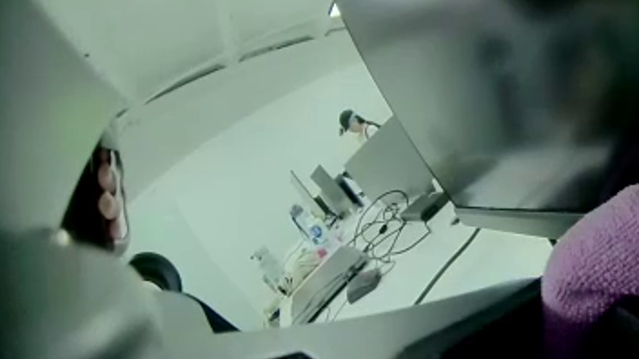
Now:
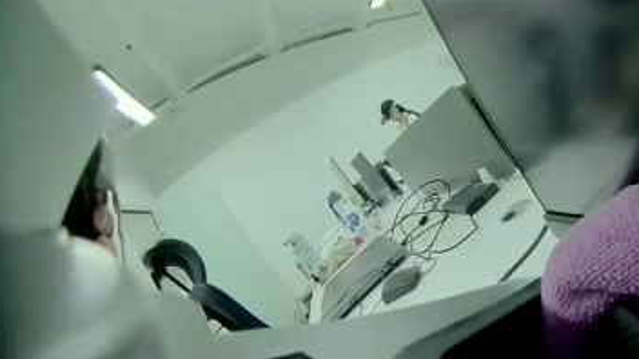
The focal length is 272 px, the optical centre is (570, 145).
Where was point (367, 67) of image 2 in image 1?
[326, 77]
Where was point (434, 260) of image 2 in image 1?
[393, 262]
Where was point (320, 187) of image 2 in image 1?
[282, 201]
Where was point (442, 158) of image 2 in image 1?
[399, 170]
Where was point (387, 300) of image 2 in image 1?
[352, 300]
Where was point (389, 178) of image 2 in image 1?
[349, 190]
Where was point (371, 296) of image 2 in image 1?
[336, 299]
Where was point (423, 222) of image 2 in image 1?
[383, 230]
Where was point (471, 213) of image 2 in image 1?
[425, 219]
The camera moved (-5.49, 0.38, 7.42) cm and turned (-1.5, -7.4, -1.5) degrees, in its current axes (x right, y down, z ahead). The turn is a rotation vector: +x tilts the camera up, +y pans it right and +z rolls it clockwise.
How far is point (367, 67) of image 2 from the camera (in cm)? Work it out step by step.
Match in image 1: (326, 77)
Lens distortion: too large to triangulate
Depth ~ 387.6 cm
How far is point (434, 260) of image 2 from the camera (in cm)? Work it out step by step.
Match in image 1: (393, 262)
Lens distortion: too large to triangulate
Depth ~ 48.8 cm
